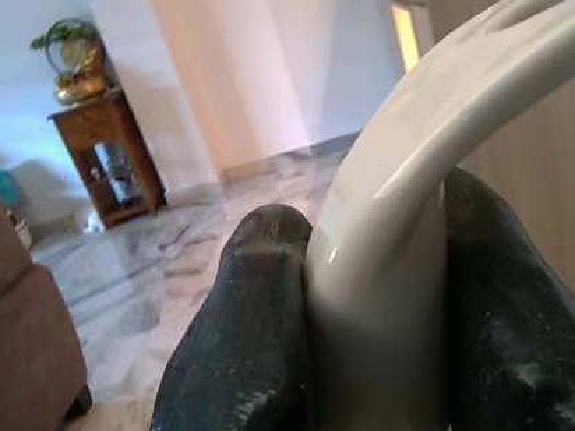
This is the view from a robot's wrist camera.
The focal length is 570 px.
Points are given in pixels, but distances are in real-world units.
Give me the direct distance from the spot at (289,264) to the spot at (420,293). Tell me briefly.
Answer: Roughly 1.8 centimeters.
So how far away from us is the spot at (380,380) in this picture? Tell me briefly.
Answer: It's roughly 7.1 centimeters from the lens.
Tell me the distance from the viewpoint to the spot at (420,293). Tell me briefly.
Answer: Roughly 6.6 centimeters from the viewpoint.
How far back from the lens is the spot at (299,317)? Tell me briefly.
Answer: About 6.7 centimeters.
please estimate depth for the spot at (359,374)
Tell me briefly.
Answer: Depth: 7.2 centimeters.
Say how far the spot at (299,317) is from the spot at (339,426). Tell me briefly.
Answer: About 2.0 centimeters, straight-line.
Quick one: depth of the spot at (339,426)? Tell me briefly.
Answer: Roughly 7.6 centimeters.
